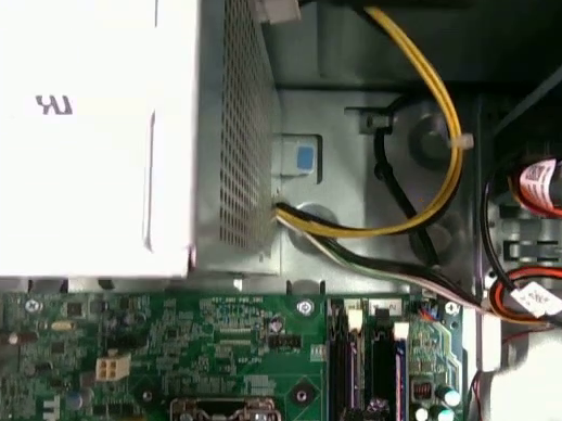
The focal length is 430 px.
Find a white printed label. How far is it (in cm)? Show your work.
Position in the image: (534, 296)
Edge pixels: (520, 289), (556, 313)
Size in the image = sqrt((556 - 520)**2 + (313 - 289)**2) = 43 px
True size ~ 1.4 cm
Distance = focal length * true size / size in the image = 430 * 1.4 / 43 = 14.0 cm
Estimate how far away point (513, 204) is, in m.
0.22
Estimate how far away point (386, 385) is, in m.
0.20
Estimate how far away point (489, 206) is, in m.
0.22
